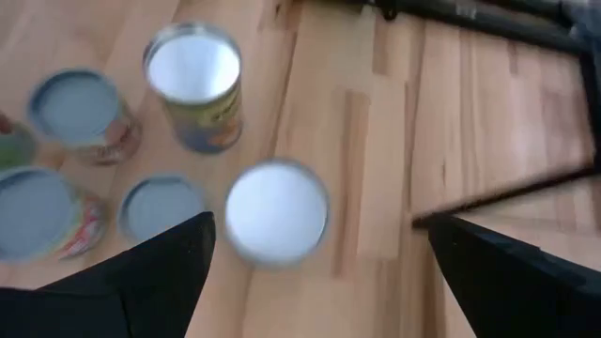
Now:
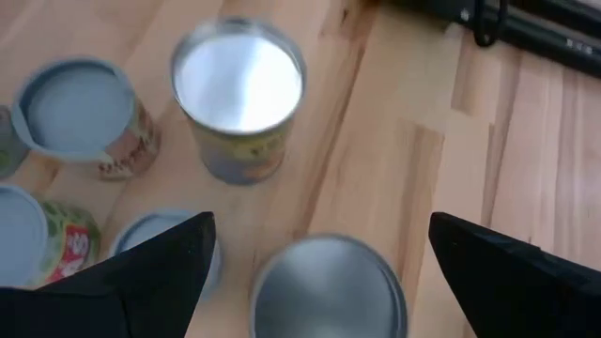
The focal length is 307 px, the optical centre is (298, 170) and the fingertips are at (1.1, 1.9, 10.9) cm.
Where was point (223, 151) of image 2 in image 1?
[190, 123]
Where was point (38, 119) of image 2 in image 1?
[46, 117]
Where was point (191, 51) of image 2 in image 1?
[157, 49]
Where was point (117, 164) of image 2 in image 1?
[111, 147]
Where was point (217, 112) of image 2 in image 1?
[182, 90]
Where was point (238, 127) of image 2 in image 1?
[199, 98]
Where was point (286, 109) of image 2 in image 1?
[231, 82]
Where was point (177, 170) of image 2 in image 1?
[158, 150]
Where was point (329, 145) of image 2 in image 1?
[277, 114]
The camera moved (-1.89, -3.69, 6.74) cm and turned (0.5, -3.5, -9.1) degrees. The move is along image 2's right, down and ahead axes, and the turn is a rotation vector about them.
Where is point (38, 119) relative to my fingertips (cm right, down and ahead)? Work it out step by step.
In image 1: (46, 117)
Lens distortion: small
With the camera's turn undone = (46, 117) rotated by (-0.5, 3.5, 9.1) degrees = (87, 86)
Disparity in x = 87 - 38 = 49 px
Pixels from centre = 87 - 298 = -211 px
Depth = (focal length * move right - pixels from centre * move ahead) / disparity = (307 * (-1.89) - (-211) * 6.74) / 49 = (-580.23 - (-1422.14)) / 49 = 841.91 / 49 = 17.2 cm
Right of the camera ≈ -14.8 cm
Down from the camera ≈ -2.9 cm
Offset = (right, down, depth) - fingertips = (-14.8, -2.9, 17.2) - (1.1, 1.9, 10.9) = (-15.9, -4.8, 6.3) cm
Between the fingers? no
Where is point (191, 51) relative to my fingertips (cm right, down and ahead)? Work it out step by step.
In image 1: (157, 49)
Lens distortion: small
With the camera's turn undone = (157, 49) rotated by (-0.5, 3.5, 9.1) degrees = (199, 36)
Disparity in y = 36 - 51 = -15 px
Pixels from centre = 36 - 170 = -134 px
Depth = (focal length * move down - pixels from centre * move ahead) / disparity = (307 * (-3.69) - (-134) * 6.74) / (-15) = (-1132.83 - (-903.16)) / (-15) = -229.67 / (-15) = 15.3 cm
Right of the camera = (x - centre x) * depth / focal length = (191 - 298) * 15.3 / 307 = -5.3 cm
Down from the camera = (y - centre y) * depth / focal length = (51 - 170) * 15.3 / 307 = -5.9 cm
Offset = (right, down, depth) - fingertips = (-5.3, -5.9, 15.3) - (1.1, 1.9, 10.9) = (-6.4, -7.8, 4.4) cm
Between the fingers? no
